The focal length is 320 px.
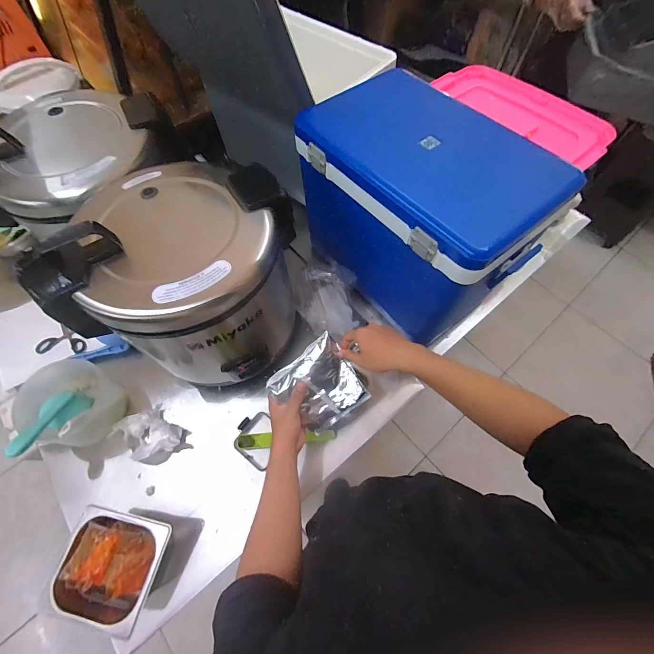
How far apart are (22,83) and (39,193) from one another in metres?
0.745

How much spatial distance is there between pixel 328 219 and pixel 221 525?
75.9cm

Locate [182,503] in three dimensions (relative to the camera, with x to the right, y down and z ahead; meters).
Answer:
(-0.320, 0.390, 0.699)

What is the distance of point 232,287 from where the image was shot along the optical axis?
571 millimetres

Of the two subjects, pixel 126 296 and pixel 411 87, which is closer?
pixel 126 296

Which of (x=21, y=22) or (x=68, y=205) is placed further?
(x=21, y=22)

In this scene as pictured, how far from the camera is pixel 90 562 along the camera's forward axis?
560 mm

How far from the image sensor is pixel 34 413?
2.318 feet

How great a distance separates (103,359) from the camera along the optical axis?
83.4cm

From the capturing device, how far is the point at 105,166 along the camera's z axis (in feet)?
2.155

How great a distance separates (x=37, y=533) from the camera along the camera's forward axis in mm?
1445

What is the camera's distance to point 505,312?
69.07 inches

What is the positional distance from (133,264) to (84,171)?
0.872ft

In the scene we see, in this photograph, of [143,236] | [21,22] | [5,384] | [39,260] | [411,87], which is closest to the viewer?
[39,260]

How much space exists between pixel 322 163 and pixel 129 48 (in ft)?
2.480

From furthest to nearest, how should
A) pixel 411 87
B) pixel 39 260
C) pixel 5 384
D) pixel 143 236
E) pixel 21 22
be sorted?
pixel 21 22
pixel 5 384
pixel 411 87
pixel 143 236
pixel 39 260

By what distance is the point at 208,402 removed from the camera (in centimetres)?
79.1

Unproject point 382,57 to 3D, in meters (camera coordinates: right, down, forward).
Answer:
(0.150, -0.729, 0.856)

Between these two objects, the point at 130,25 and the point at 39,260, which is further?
the point at 130,25

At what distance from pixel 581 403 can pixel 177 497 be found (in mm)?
1900

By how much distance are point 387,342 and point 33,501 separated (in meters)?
1.922

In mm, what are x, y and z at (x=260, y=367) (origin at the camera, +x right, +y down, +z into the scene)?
(-155, 95, 738)

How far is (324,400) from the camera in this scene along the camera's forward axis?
1.954 feet
